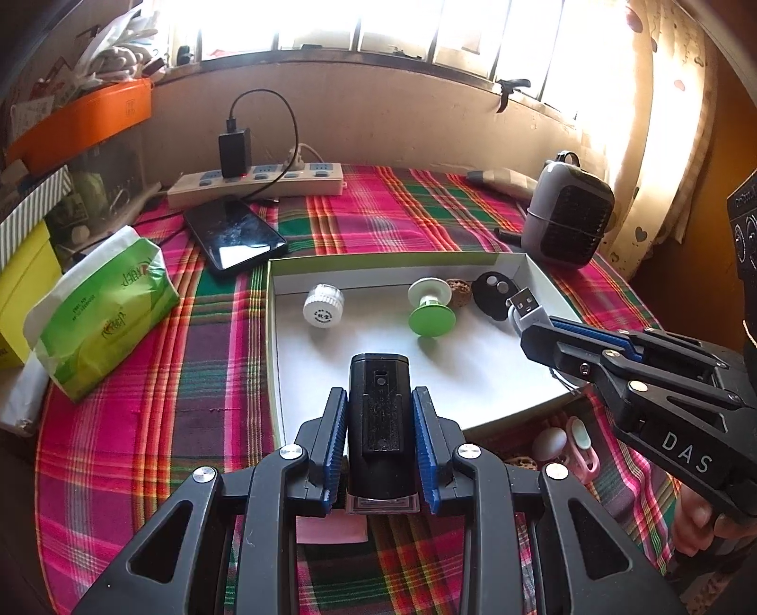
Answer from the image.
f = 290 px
If the robot picked up the white power strip, which way would it have to carry it in the image to reach the white ribbed cap at 324,304, down or up?
A. down
B. up
Answer:
A. down
Is the white ribbed cap at 324,304 too wide for a parallel gripper with a 60 mm stroke?
A. No
B. Yes
Answer:
A. No
From the dark phone at 235,240, in which camera directions and by how much does the white ribbed cap at 324,304 lie? Left/right, up/down, forward/back please.
A. 106 mm left / 69 mm down / 66 mm back
B. 106 mm right / 69 mm down / 66 mm back
C. 106 mm right / 69 mm up / 66 mm back
D. 106 mm left / 69 mm up / 66 mm back
Answer:
B. 106 mm right / 69 mm down / 66 mm back
Imagine the robot picked up the white ribbed cap at 324,304 and placed it at the white power strip. Would it have moved the object closer to the camera or farther from the camera?
A. closer
B. farther
Answer:
B. farther
